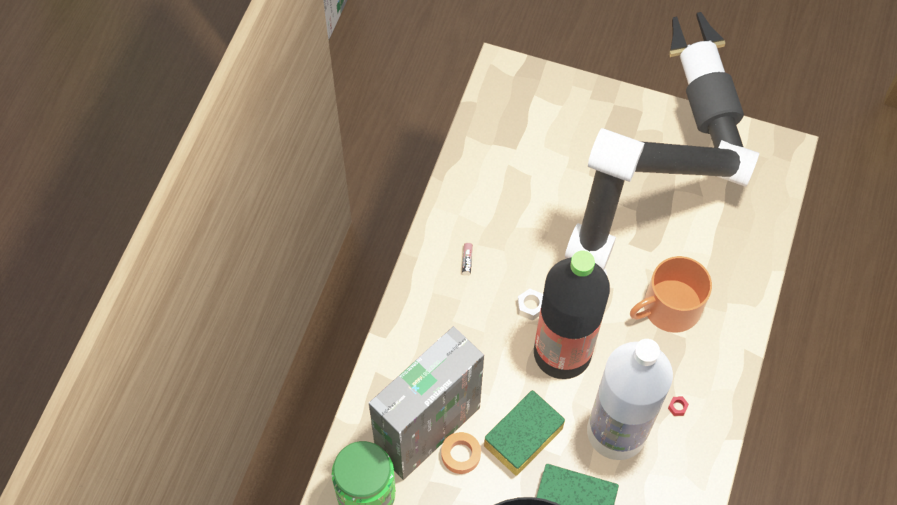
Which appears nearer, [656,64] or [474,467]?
[474,467]

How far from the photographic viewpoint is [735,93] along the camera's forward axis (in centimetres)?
198.4

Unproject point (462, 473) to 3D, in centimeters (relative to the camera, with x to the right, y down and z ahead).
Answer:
(2.0, 31.8, 186.6)

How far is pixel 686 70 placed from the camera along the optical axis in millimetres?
2021

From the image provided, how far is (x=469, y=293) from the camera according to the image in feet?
6.547

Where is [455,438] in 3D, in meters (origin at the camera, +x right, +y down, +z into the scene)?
(0.011, 0.268, 1.871)

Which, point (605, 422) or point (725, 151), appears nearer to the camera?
point (605, 422)

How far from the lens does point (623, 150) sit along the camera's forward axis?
5.556ft

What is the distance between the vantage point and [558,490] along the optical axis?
5.993 feet

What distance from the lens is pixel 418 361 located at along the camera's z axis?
5.640 feet

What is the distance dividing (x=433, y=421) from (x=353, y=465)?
0.123 m

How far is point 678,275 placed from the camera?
1985 millimetres

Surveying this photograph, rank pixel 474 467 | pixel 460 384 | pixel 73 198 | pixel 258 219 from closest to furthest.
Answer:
pixel 460 384
pixel 474 467
pixel 258 219
pixel 73 198

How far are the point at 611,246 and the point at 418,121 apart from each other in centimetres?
134.9

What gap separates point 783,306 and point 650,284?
3.610 ft

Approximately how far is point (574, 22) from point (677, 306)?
1451mm

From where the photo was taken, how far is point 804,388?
2.837 m
